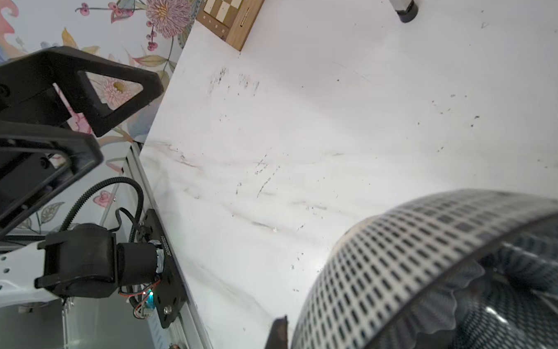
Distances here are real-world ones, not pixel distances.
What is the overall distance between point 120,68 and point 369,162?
211 millimetres

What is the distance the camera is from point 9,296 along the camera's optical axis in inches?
13.75

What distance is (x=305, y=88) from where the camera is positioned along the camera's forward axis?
1.049 feet

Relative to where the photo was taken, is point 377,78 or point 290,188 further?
point 290,188

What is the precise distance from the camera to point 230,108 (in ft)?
1.375

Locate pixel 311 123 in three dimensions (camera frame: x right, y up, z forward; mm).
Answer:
(37, 52, 303)

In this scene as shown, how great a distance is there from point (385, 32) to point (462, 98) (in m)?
0.099

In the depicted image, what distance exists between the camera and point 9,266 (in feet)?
1.175

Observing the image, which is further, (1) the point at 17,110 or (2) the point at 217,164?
(2) the point at 217,164

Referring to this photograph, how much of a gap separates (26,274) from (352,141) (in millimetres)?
418

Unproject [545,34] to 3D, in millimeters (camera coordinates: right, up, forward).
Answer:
(177, 86, 173)

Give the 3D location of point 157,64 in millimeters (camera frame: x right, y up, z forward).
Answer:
(-264, 225, 632)

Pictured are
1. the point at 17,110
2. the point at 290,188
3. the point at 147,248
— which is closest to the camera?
the point at 17,110

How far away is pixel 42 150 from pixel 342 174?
21.5 cm

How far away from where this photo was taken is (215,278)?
0.377 m

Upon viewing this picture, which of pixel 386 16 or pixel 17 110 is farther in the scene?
pixel 386 16

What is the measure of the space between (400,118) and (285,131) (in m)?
0.137

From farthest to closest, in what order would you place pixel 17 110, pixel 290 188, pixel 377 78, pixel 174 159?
pixel 174 159 > pixel 290 188 > pixel 377 78 > pixel 17 110

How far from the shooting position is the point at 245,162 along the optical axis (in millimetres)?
373

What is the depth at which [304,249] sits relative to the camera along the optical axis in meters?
0.282

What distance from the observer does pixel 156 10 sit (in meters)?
0.578

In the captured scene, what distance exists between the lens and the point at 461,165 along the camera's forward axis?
0.195m

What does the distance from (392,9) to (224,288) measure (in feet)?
1.146
